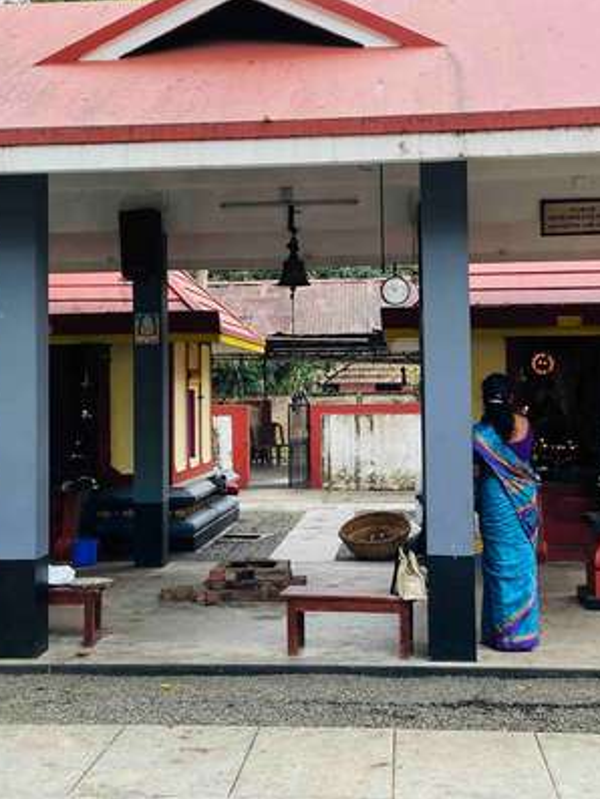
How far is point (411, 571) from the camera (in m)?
6.777
